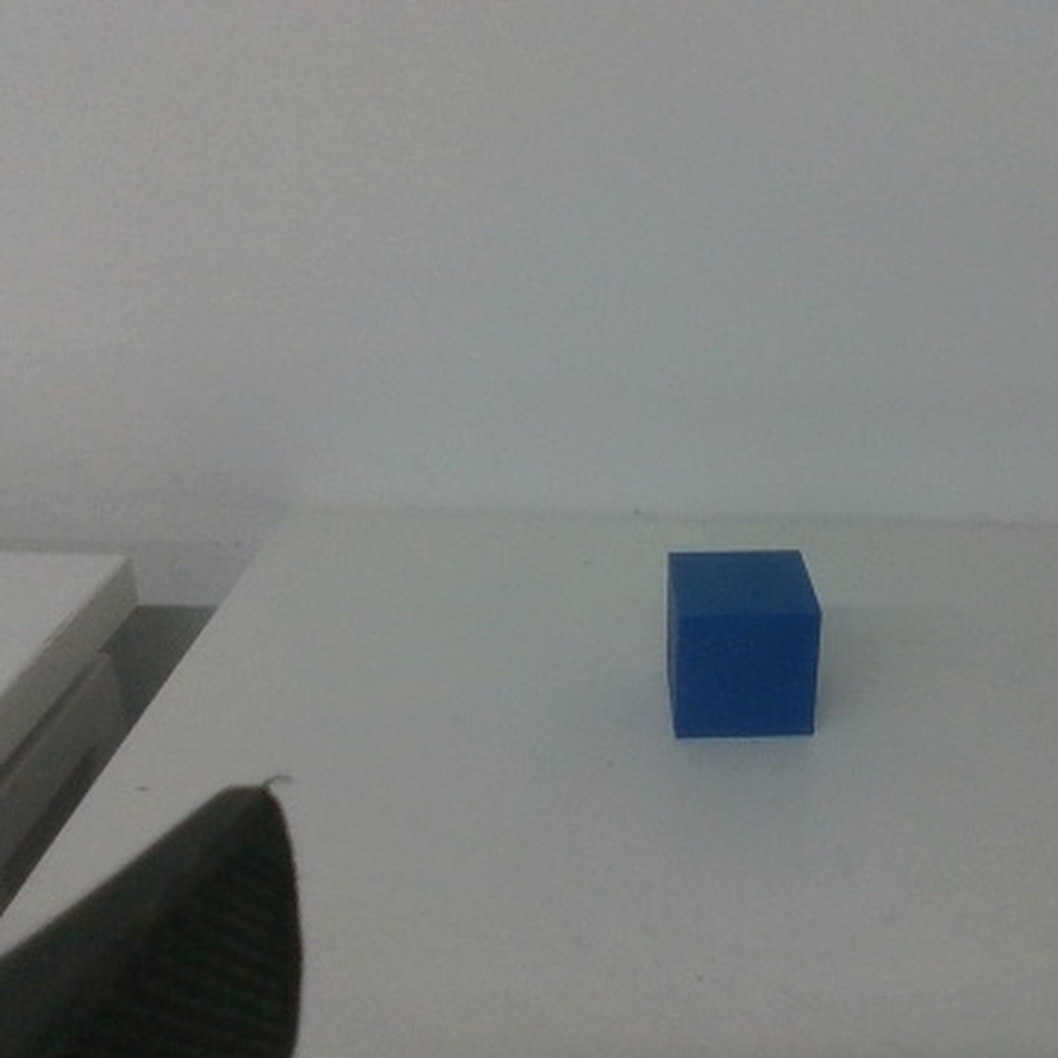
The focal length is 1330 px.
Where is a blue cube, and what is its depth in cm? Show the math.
Location: (747, 612)
Opposite edges: (743, 553), (743, 736)
Size in the image = 736 - 553 = 183 px
Real size ≈ 6.5 cm
Distance = focal length × real size / size in the image = 1330 × 6.5 / 183 = 47.2 cm
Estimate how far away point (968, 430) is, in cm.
61.6
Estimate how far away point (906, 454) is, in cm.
62.2
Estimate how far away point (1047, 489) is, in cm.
62.8
